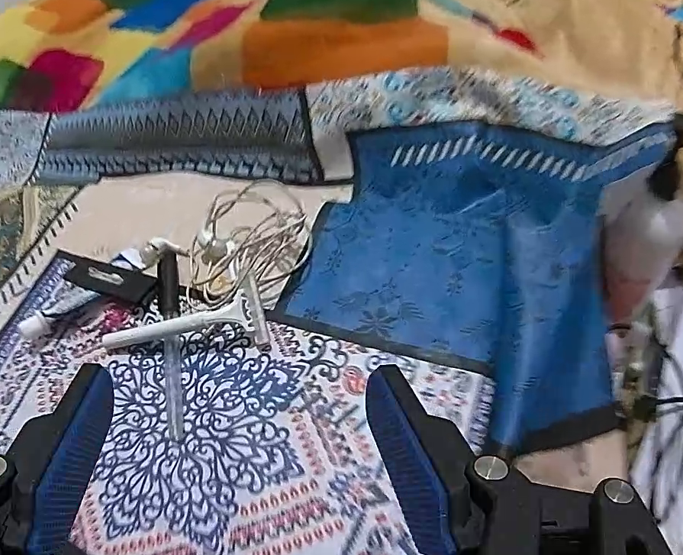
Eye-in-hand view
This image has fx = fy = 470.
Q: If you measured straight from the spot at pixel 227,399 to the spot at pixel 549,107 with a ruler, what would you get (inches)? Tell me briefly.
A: distance from the spot at pixel 227,399 to the spot at pixel 549,107 is roughly 12.1 inches
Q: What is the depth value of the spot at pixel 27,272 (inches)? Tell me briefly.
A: The camera sees the spot at pixel 27,272 at a depth of 12.2 inches.
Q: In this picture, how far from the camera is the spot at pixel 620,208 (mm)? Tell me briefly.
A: From the lens, the spot at pixel 620,208 is about 265 millimetres away.
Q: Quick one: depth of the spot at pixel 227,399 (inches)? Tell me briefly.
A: Looking through the camera, the spot at pixel 227,399 is about 9.4 inches away.
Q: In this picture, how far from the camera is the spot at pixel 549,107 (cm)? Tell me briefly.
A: The z-distance from the camera to the spot at pixel 549,107 is 32.3 centimetres.
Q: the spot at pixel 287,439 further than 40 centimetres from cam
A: No.
